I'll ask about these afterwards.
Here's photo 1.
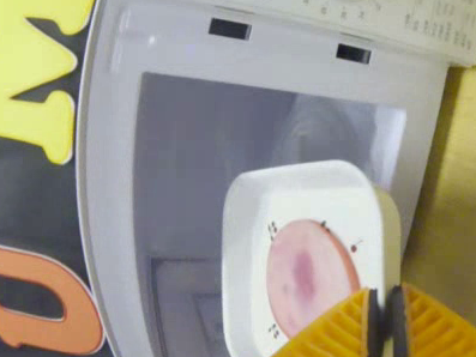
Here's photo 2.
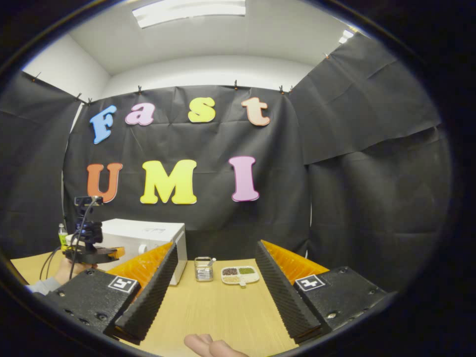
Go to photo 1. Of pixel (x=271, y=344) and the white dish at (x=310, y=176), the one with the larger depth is pixel (x=271, y=344).
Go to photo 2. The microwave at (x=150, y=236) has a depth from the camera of 48.3 centimetres.
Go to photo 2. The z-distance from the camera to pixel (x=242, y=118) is 106.2 centimetres.
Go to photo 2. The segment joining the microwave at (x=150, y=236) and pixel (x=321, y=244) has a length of 94.0 centimetres.
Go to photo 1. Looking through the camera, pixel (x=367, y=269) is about 15.7 centimetres away.
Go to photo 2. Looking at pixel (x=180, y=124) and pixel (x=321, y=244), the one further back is pixel (x=180, y=124).
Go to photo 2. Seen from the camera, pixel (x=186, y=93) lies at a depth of 103.4 centimetres.
